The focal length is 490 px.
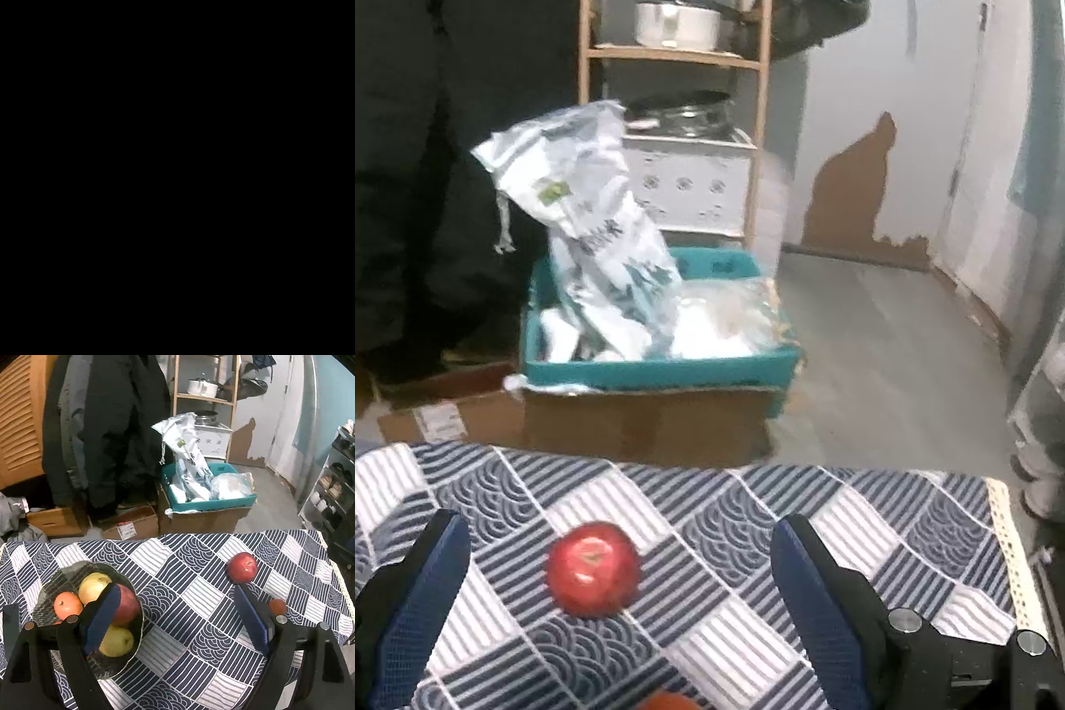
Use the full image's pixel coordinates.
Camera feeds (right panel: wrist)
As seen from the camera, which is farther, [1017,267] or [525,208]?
[1017,267]

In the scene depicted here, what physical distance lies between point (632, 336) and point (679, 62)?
0.656m

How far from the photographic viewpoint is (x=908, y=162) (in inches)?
62.52

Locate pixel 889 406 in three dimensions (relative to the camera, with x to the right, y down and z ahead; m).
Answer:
(0.452, 0.119, 1.152)

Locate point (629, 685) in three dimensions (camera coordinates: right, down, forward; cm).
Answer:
(-4.6, 23.0, 27.9)

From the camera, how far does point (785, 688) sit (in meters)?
0.294

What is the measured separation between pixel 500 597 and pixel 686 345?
1.292 feet

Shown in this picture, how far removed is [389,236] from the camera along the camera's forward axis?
533 mm

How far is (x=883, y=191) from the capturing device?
1659mm

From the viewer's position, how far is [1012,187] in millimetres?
1409

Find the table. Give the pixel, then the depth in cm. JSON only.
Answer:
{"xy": [915, 516], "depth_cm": 41.3}

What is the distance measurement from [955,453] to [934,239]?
1.055 m

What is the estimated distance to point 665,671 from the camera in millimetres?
294

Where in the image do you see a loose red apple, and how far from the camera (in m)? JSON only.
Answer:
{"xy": [594, 570], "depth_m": 0.291}

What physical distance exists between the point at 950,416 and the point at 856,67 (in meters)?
1.117

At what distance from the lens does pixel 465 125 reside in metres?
0.523

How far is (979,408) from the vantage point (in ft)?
3.959

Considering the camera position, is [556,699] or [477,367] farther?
[477,367]

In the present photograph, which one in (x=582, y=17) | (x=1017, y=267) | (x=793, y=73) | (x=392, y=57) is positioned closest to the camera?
(x=392, y=57)
